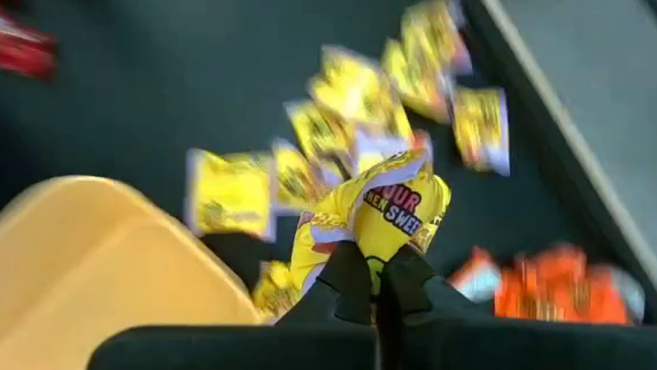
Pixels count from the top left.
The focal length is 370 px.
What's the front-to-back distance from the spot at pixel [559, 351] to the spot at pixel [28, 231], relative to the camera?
Around 8.1 inches deeper.
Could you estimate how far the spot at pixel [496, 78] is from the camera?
Roughly 15.7 inches.
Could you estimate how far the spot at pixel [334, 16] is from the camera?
The depth is 15.1 inches.
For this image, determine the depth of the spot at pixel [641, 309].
It's about 14.4 inches away.
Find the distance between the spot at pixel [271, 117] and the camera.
Depth: 14.3 inches.
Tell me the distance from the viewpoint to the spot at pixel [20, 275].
I'd estimate 10.5 inches.
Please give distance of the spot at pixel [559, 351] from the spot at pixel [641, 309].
approx 17.6 inches
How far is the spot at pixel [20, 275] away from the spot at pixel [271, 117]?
They're about 9.4 inches apart.
